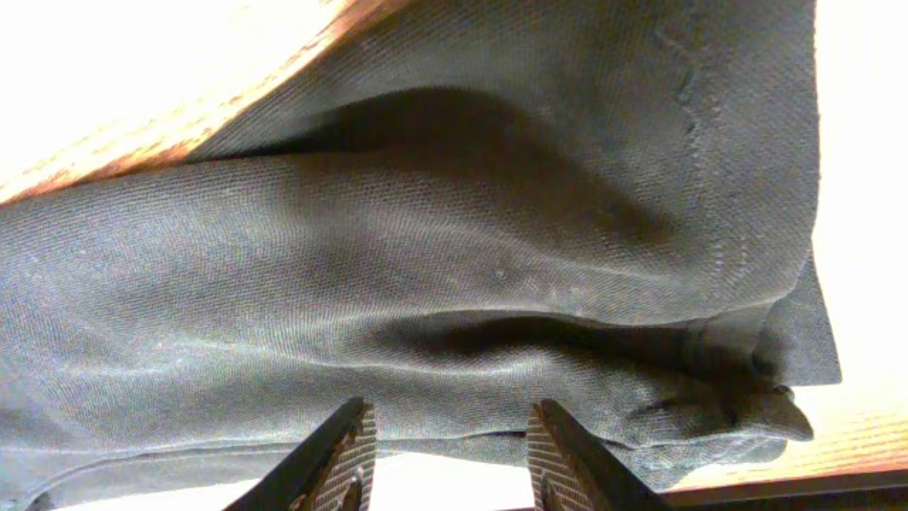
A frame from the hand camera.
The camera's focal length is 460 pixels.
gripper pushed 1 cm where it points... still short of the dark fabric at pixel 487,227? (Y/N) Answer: Y
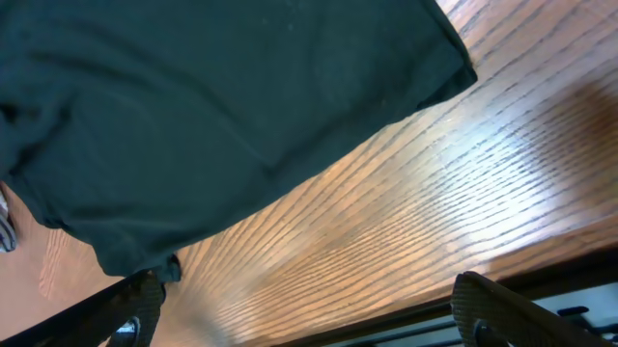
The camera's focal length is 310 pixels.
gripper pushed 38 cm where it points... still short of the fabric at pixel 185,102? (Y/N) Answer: N
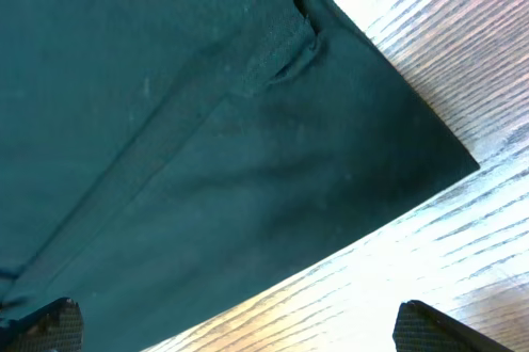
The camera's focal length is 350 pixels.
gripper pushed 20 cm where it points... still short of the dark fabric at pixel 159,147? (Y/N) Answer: N
